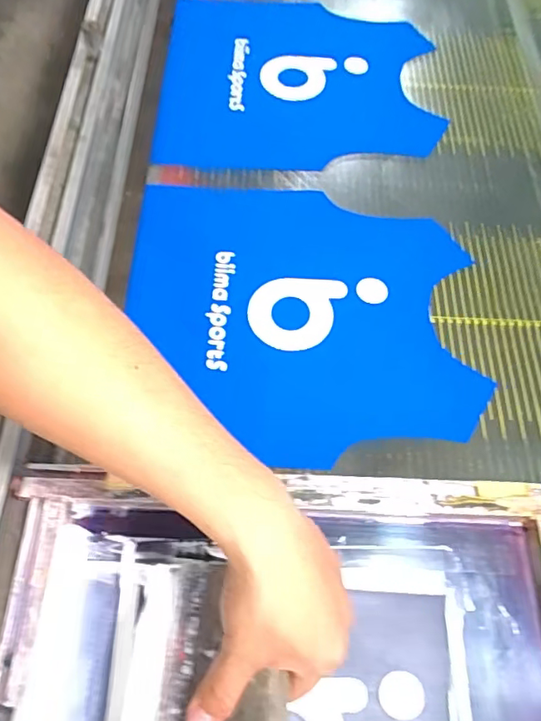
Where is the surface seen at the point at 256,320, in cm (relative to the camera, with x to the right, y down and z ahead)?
(-1.5, -4.5, 59.6)

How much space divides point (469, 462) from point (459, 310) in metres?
0.181

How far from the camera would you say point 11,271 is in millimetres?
246

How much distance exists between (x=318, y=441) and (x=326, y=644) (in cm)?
23.6

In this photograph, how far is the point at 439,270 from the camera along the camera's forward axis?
2.092 ft

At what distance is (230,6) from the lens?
2.837 ft

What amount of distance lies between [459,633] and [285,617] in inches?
9.60

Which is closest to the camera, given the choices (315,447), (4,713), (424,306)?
(4,713)

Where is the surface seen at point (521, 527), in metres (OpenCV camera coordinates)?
(0.236, 0.157, 0.508)

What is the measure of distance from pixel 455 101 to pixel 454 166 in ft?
0.486

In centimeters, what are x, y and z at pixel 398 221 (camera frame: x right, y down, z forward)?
(16.1, -17.4, 67.8)

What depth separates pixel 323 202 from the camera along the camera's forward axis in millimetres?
689

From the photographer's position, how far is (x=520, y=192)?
2.338 ft

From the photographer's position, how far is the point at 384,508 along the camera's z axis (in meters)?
0.487

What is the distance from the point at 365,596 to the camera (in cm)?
47.4

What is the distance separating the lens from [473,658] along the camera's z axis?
45.9cm

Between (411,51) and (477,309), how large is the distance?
18.08 inches

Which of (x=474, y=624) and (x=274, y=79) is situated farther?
(x=274, y=79)

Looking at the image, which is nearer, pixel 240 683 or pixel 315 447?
pixel 240 683

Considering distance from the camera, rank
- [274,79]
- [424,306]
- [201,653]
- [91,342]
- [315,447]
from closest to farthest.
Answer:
[91,342]
[201,653]
[315,447]
[424,306]
[274,79]

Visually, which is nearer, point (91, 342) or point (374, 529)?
point (91, 342)

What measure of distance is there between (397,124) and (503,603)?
66.8cm

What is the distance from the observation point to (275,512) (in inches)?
11.92
